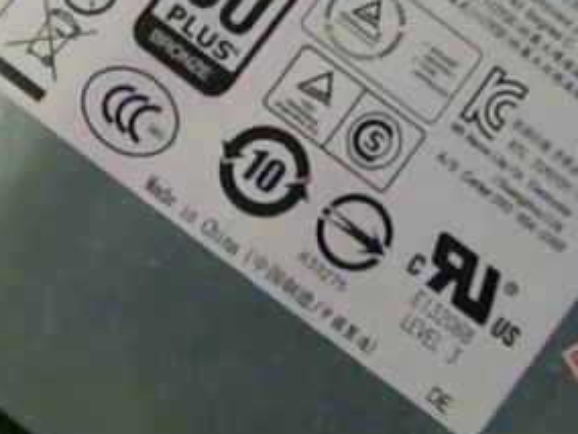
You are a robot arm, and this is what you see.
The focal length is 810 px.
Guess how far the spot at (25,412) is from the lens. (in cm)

6.1

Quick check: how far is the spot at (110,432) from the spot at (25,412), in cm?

0.7

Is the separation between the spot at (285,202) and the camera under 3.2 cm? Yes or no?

No

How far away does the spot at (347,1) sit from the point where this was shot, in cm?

6.3

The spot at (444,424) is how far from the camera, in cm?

6.4

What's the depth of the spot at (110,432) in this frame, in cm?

6.1

